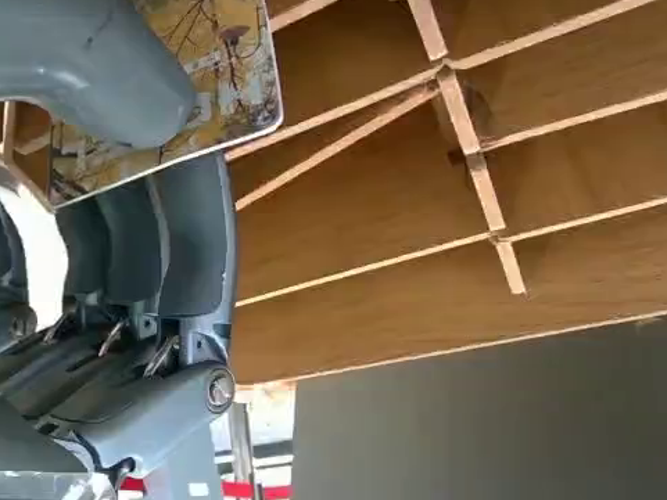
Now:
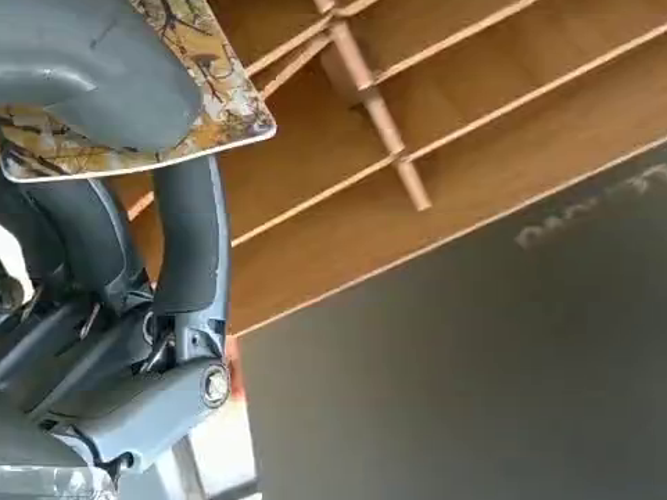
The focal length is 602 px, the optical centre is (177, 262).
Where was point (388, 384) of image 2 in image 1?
[443, 446]
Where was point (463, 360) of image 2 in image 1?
[534, 444]
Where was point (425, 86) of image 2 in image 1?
[551, 157]
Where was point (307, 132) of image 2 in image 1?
[394, 181]
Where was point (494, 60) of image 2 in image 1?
[648, 140]
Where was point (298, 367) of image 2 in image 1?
[351, 401]
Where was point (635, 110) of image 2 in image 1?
out of view
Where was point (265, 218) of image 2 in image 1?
[331, 273]
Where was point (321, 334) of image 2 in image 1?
[382, 371]
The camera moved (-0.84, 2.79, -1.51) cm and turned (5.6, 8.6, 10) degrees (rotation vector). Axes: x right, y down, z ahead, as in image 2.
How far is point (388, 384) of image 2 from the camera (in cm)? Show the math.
Same point in image 1: (443, 446)
Lens distortion: small
Without the rotation = (443, 446) rotated by (-5.6, -8.6, -10) degrees = (379, 459)
Disparity in y = 459 - 384 = 75 px
Pixels from centre = 459 - 262 = 197 px
Depth = (focal length * move down - pixels from centre * move ahead) / disparity = (602 * 2.79 - 197 * (-1.51)) / 75 = (1679.58 - (-297.47)) / 75 = 1977.05 / 75 = 26.4 cm
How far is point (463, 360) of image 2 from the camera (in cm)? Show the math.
Same point in image 1: (534, 444)
Lens distortion: small
Without the rotation = (534, 444) rotated by (-5.6, -8.6, -10) degrees = (458, 438)
Disparity in y = 438 - 360 = 78 px
Pixels from centre = 438 - 262 = 176 px
Depth = (focal length * move down - pixels from centre * move ahead) / disparity = (602 * 2.79 - 176 * (-1.51)) / 78 = (1679.58 - (-265.76)) / 78 = 1945.34 / 78 = 24.9 cm
